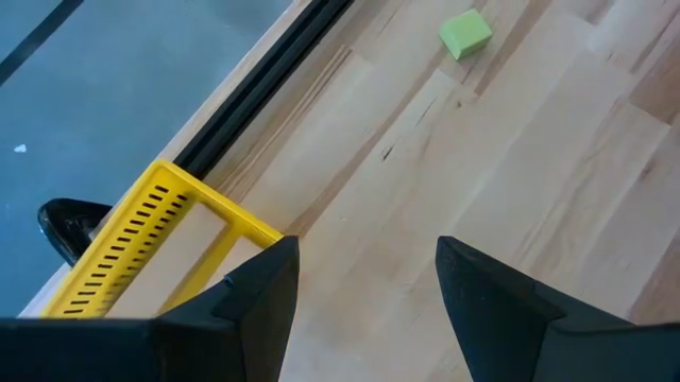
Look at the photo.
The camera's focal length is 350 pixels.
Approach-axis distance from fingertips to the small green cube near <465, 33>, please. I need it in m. The small green cube near <465, 33>: 0.22 m.
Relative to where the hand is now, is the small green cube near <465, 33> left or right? Looks like right.
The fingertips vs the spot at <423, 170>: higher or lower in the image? In the image, the fingertips appear lower than the spot at <423, 170>.
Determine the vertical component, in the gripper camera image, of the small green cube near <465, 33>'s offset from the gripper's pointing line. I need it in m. I'd say 0.08 m up.
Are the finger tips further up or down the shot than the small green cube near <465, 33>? The finger tips are further down in the shot.
